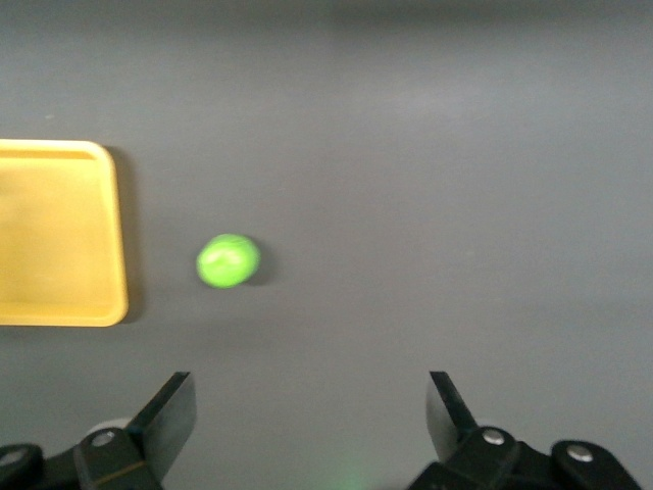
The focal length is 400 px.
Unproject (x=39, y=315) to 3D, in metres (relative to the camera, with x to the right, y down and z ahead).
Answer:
(-0.426, 0.102, 0.574)

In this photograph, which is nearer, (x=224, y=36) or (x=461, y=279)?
(x=224, y=36)

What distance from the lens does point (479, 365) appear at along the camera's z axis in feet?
2.04

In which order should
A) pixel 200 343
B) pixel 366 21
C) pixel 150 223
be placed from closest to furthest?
pixel 366 21
pixel 150 223
pixel 200 343

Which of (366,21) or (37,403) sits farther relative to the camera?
(37,403)

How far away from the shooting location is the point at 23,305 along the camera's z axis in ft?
1.94

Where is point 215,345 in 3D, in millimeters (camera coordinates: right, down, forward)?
(-176, 154, 612)

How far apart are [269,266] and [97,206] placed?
0.859ft

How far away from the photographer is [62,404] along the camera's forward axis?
63.2cm

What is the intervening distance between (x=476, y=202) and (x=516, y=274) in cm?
12.7

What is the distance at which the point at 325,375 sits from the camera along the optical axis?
623 mm

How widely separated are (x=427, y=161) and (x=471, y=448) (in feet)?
1.62

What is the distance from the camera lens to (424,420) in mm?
642

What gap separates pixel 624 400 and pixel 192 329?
27.66 inches

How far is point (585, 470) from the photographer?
9.0cm

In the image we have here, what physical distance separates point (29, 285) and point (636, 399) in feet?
3.18

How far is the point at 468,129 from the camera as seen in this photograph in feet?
1.79

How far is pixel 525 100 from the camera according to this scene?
1.762 ft

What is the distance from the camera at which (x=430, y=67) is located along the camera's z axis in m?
0.53

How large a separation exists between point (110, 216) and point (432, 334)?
49.8cm

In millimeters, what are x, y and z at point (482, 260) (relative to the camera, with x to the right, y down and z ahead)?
(227, 21, 585)

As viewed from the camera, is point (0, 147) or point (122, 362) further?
point (122, 362)

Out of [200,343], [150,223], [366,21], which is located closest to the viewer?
[366,21]
